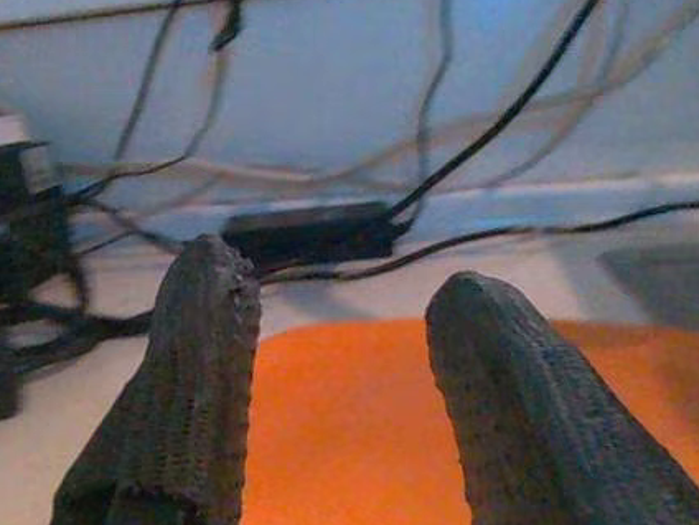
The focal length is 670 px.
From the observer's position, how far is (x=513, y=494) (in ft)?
0.24

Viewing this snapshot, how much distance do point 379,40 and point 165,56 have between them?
6.50 inches

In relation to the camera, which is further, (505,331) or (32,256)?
(32,256)

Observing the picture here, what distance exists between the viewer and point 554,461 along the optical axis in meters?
0.07

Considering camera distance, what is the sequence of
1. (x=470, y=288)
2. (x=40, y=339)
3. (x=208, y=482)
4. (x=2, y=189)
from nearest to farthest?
(x=208, y=482) < (x=470, y=288) < (x=40, y=339) < (x=2, y=189)

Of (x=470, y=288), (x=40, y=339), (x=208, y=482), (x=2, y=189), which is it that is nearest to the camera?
(x=208, y=482)

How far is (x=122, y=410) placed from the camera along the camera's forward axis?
6.7 cm

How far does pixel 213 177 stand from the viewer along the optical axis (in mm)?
537

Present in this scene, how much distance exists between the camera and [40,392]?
0.34m

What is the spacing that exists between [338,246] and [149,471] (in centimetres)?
44.1

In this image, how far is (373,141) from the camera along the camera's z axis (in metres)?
0.52

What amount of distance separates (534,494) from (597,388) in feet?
0.04

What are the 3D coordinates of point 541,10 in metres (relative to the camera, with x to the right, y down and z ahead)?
(0.130, -0.172, 0.471)

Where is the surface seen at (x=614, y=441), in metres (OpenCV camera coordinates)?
(0.025, 0.017, 0.065)

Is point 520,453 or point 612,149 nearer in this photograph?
point 520,453

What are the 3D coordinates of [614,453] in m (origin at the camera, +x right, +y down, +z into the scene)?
(0.024, 0.018, 0.064)

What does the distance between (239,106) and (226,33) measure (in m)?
0.08

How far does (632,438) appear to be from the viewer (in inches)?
2.62

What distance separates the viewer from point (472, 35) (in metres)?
0.48

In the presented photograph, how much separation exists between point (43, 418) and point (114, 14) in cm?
32.4

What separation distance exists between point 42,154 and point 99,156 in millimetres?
49

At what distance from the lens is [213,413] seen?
0.219ft

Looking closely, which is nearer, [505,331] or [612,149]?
[505,331]
